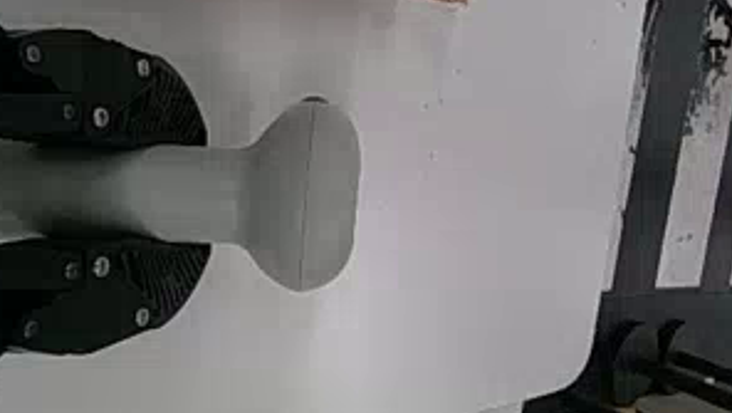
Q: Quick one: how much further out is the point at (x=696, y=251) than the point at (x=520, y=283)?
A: 187.1 centimetres
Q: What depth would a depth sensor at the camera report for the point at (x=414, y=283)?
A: 33.8 centimetres
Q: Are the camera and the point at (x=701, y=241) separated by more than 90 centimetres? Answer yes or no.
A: yes
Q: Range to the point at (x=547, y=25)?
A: 37.1 centimetres
